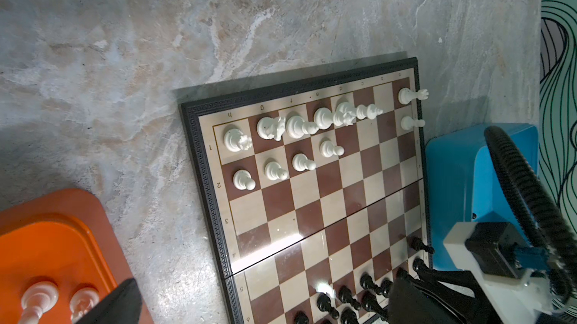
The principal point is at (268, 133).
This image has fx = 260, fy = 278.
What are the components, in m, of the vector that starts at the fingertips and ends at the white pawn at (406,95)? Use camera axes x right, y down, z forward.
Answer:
(0.167, -0.103, 0.210)
